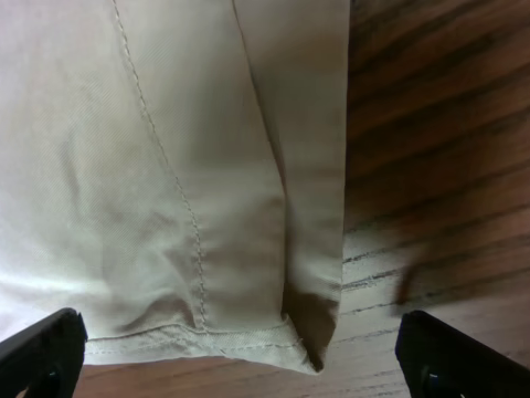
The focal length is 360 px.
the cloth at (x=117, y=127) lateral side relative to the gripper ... left
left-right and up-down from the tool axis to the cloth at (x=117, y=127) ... 32 millimeters left, 49 millimeters up
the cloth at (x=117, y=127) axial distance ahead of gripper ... 19 millimeters
